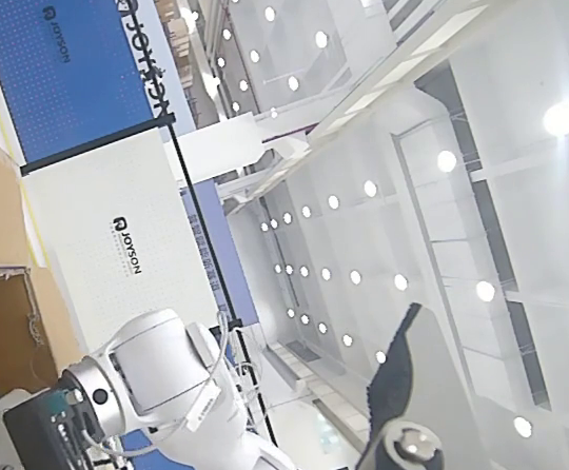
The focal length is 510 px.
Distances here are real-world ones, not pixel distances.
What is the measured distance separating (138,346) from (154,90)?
2.968 m

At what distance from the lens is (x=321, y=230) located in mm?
7571

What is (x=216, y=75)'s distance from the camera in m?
7.169

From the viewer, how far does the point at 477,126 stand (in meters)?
5.602

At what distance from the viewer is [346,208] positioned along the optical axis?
24.323 ft

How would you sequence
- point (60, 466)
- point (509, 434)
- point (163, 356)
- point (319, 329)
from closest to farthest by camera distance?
point (60, 466)
point (163, 356)
point (509, 434)
point (319, 329)

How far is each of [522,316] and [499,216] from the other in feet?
3.599

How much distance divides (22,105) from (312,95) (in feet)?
15.008

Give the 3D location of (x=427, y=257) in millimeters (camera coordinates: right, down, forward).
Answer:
(1591, 274, 6352)

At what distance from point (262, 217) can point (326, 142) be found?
1.298m

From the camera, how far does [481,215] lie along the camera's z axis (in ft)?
19.257

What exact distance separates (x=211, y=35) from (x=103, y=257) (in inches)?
191.55

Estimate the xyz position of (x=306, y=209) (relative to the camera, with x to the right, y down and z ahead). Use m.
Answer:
(0.287, -0.358, 7.533)

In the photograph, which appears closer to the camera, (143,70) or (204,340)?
(204,340)

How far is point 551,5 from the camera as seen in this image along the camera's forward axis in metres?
4.742

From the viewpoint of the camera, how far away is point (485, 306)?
5.982 m

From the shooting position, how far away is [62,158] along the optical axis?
3.073 meters

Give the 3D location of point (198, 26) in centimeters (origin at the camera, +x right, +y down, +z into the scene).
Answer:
(-114.4, -281.6, 700.5)

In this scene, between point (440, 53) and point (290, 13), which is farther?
point (290, 13)

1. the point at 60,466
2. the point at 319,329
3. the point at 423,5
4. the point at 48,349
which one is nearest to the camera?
the point at 60,466

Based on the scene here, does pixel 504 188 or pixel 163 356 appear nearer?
pixel 163 356

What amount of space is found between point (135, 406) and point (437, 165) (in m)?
6.102

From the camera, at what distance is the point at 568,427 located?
17.588ft
